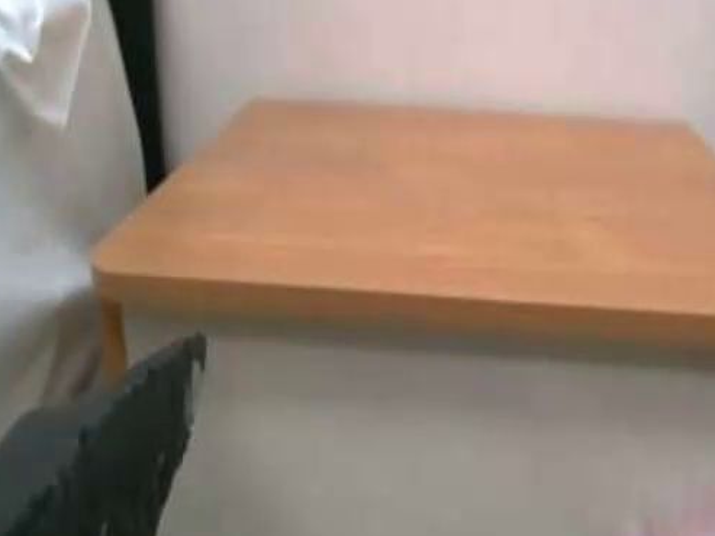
Question: depth of the surface at x=457, y=61
Answer: 64 cm.

Question: The surface at x=640, y=23 is how far from the camera?
Answer: 61 cm.

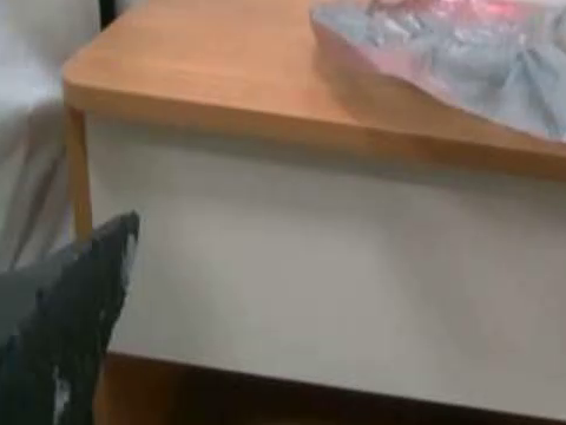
Question: depth of the surface at x=46, y=91
Answer: 46 cm.

Question: The surface at x=555, y=401 is how far from the camera?
Answer: 40 cm.

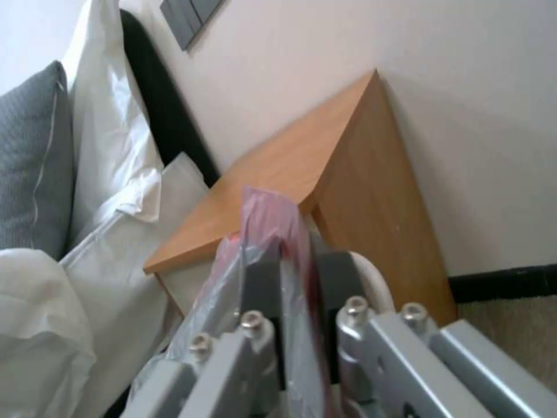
Question: depth of the surface at x=473, y=269
Answer: 59 cm.

Question: The surface at x=97, y=61 is how far from the camera?
Answer: 65 cm.

